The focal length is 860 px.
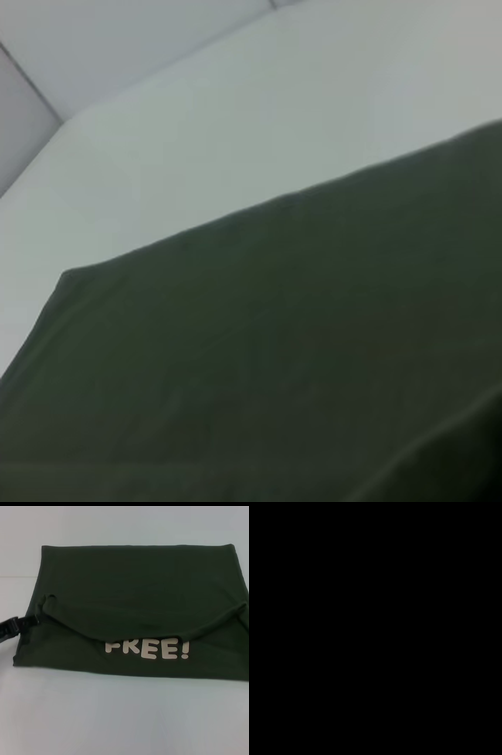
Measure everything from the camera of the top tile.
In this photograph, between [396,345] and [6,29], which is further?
[6,29]

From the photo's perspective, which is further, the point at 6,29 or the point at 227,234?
the point at 6,29

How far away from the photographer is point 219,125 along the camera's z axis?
86.2cm

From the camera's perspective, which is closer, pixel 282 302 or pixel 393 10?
pixel 282 302

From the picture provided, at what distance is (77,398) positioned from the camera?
22.94 inches

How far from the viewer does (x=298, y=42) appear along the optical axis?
0.92m

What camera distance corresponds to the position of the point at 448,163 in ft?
1.77

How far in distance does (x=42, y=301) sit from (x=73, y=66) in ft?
1.77

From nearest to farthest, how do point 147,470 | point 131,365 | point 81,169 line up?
point 147,470
point 131,365
point 81,169

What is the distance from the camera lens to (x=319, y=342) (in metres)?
0.47

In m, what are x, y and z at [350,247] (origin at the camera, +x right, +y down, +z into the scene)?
(0.061, -0.002, 0.527)

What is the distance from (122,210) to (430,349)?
48.1 cm

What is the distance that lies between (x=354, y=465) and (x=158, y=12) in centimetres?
85.1

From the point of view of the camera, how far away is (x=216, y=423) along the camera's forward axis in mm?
465

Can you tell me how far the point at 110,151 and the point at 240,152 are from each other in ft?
1.03

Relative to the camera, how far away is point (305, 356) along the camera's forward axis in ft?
1.53

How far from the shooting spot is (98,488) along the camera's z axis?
0.48m

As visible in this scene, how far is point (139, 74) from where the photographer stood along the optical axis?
3.914ft

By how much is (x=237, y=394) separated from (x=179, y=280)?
0.17 m

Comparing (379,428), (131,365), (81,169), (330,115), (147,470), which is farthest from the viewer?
(81,169)

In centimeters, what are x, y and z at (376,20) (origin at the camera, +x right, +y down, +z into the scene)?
(11.8, -21.8, 82.6)

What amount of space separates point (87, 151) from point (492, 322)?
0.78m

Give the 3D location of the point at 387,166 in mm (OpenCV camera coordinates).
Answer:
(91, -56, 582)
